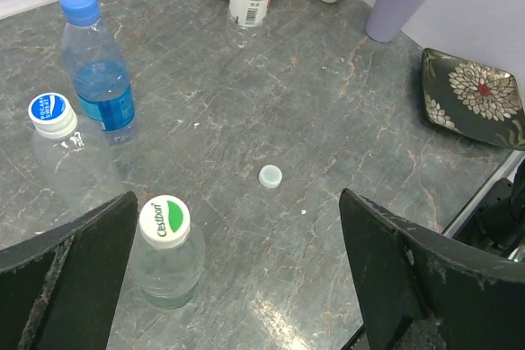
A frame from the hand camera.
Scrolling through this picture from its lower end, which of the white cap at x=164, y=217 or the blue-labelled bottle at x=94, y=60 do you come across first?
the white cap
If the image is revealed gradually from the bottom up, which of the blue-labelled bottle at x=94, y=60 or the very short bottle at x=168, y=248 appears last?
the blue-labelled bottle
